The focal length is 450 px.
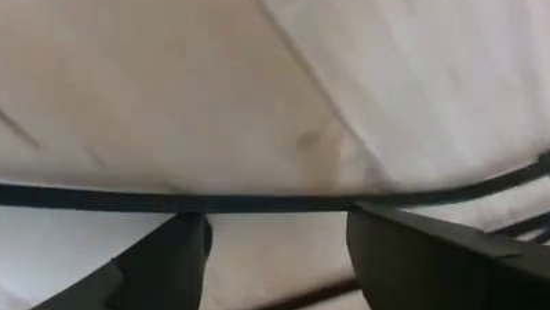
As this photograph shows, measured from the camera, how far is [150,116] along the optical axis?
8.8 centimetres

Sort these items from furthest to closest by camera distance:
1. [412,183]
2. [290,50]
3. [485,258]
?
1. [412,183]
2. [290,50]
3. [485,258]

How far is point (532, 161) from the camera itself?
0.134 m

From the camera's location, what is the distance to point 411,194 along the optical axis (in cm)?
12.6

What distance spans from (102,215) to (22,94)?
3.3 cm

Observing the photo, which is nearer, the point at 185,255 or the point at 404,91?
the point at 185,255

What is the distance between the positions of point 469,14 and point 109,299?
0.295 feet

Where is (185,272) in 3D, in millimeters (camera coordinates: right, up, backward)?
(-17, -22, -83)

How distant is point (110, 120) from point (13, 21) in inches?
0.98

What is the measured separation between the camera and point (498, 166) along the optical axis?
13.0 centimetres

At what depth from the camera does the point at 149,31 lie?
0.078 meters

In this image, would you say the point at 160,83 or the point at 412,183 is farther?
the point at 412,183

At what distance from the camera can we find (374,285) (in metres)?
0.100

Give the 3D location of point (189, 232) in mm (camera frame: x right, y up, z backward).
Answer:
(-18, -16, -91)

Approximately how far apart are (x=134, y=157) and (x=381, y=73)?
0.186ft

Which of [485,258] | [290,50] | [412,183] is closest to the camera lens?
[485,258]

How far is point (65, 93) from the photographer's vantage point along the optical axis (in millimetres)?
79

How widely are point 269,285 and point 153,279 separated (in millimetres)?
67

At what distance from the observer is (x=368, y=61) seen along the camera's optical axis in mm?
97

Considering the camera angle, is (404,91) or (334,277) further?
(334,277)

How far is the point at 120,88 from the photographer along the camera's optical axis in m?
0.083

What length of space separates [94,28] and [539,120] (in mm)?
114

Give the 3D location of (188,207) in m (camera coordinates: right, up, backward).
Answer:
(-0.021, -0.012, -0.103)
